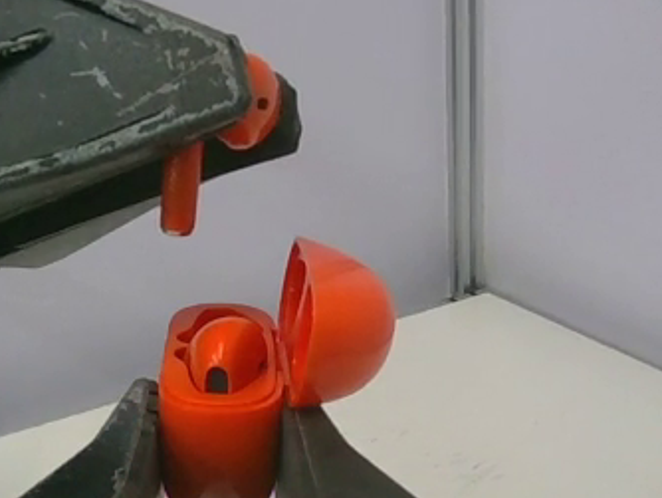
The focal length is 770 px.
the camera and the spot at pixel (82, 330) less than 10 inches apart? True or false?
False
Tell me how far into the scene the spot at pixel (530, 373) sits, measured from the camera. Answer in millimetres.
731 millimetres.
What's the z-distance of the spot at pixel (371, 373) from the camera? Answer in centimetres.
The depth is 12.7 centimetres.
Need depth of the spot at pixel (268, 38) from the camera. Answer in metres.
Estimated at 0.791 metres.
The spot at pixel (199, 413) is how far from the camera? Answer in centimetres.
Maybe 11.4 centimetres.
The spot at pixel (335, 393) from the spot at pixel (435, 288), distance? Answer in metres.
Looks like 0.865 metres.
